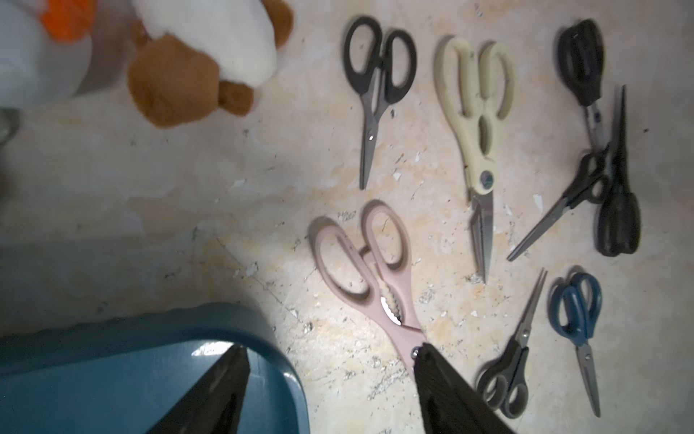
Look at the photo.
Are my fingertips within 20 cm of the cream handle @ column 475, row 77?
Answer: Nope
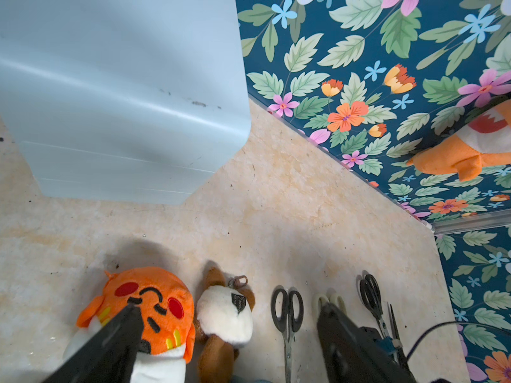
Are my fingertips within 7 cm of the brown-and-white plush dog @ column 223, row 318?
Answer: Nope
